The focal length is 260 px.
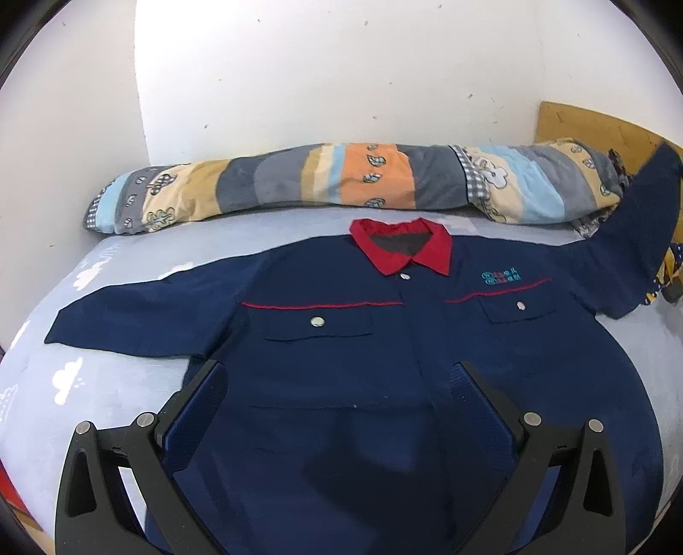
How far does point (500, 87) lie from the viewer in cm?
74.8

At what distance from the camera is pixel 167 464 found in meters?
0.052

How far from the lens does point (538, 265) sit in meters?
0.351

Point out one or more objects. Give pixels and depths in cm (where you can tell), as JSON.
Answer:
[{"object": "wooden headboard", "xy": [598, 128]}, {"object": "navy work jacket", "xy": [342, 342], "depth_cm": 27.7}, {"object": "red collar", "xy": [404, 246], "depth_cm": 42.7}, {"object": "rolled striped quilt", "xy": [342, 184], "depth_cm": 55.5}, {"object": "pale blue sheet", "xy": [64, 384]}]

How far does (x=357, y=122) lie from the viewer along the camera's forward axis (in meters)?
0.932

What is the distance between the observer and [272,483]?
0.152m

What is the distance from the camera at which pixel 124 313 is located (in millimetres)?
337

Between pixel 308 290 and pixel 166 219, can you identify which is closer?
pixel 308 290

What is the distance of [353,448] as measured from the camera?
178 mm

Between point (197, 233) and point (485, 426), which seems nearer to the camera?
point (485, 426)

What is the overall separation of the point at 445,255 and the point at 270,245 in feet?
1.022

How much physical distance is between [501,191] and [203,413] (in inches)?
25.18

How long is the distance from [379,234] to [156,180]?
69.5cm

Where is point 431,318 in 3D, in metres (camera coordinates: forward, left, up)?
(0.295, -0.109, -0.039)

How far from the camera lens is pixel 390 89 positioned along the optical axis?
830 millimetres

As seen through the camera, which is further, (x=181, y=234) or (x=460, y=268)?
(x=181, y=234)

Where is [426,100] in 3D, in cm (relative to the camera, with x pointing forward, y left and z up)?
(84.9, -36.2, 76.5)

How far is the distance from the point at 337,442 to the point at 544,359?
0.242 metres
